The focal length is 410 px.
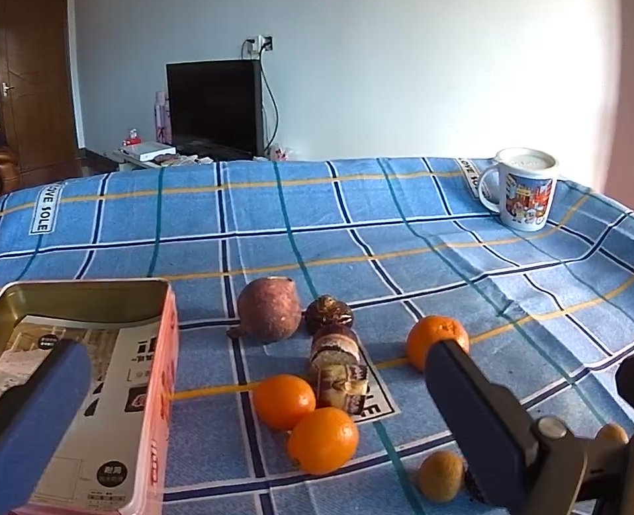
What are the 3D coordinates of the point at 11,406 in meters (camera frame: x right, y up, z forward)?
(-0.064, -0.034, 0.065)

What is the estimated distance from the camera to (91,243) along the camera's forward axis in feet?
1.38

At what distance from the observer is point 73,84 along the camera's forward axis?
3.51 m

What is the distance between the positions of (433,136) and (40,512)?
145.0 cm

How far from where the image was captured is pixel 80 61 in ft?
10.99

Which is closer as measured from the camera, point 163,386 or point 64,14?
point 163,386

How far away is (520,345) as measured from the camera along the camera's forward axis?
30.4cm

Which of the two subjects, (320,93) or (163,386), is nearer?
(163,386)

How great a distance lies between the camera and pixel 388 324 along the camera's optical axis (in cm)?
33.5

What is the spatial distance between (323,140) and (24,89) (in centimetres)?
352.3

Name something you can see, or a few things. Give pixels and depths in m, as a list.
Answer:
- round purple fruit (269,307): 0.287 m
- pink open tin box (109,409): 0.226 m
- small brown fruit (441,475): 0.184 m
- printed mug (521,187): 0.494 m
- blue checked tablecloth (333,237): 0.478 m

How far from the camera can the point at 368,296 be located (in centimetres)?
37.4

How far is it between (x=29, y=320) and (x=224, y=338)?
17.5 cm

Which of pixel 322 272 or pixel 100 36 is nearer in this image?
pixel 322 272

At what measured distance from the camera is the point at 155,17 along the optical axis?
2.20 m

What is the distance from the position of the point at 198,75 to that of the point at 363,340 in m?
1.89

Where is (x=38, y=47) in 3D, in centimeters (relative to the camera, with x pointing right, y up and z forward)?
(-282.0, 217.3, 303.0)

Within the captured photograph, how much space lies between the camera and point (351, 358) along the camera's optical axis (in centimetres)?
25.8
